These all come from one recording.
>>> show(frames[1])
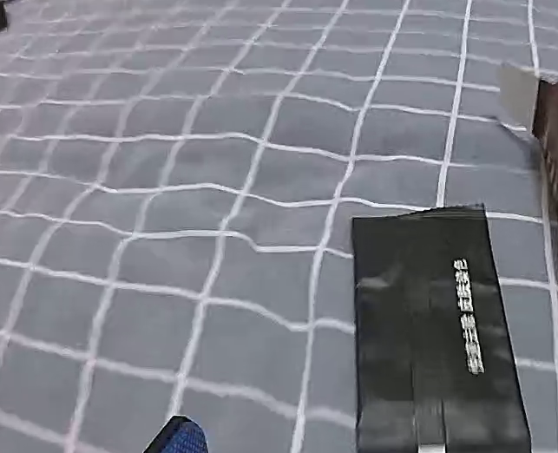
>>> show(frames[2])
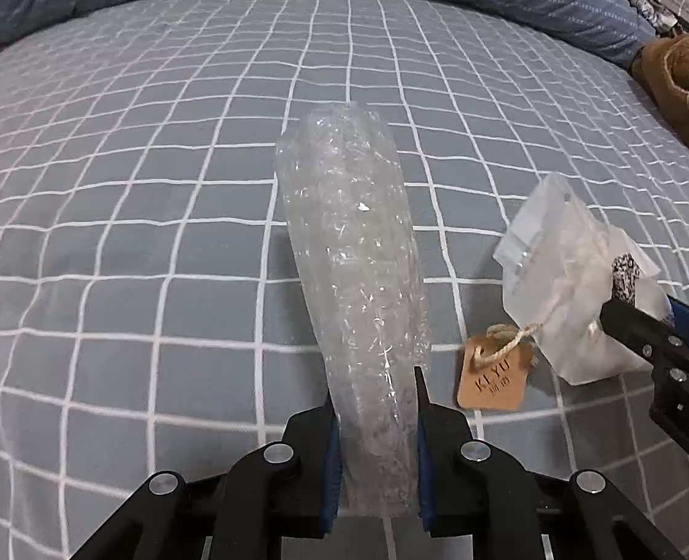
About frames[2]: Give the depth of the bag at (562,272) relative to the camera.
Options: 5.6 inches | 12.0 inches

5.6 inches

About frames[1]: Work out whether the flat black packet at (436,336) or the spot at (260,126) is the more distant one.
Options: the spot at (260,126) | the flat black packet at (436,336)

the spot at (260,126)

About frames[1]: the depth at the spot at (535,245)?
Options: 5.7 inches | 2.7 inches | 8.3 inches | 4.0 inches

8.3 inches

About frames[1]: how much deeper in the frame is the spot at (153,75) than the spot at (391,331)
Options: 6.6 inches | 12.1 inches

6.6 inches

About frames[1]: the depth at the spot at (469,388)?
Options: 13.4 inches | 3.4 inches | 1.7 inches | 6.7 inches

6.7 inches

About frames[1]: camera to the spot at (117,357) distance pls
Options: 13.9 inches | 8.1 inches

8.1 inches

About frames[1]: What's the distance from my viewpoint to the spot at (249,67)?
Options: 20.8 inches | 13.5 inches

13.5 inches

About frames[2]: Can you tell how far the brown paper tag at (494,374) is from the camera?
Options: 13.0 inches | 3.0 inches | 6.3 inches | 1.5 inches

6.3 inches

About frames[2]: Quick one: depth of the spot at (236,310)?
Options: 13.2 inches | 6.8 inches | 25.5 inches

6.8 inches

